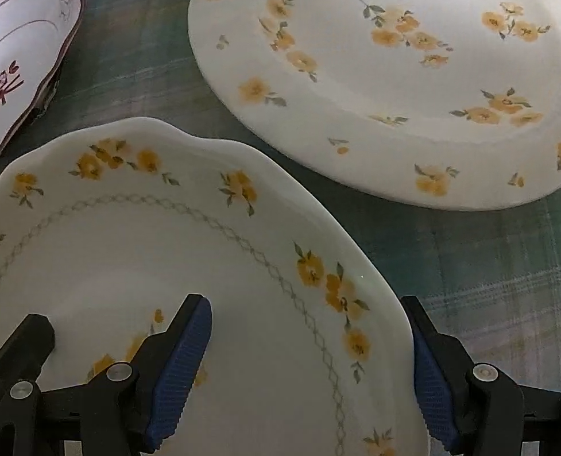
The camera's distance to point (428, 184) comes out to 0.103 metres.
Between point (236, 186) and point (421, 221), the greater distance from the camera belongs to point (421, 221).
From where the picture was taken, point (393, 85) is about 0.147 metres away.
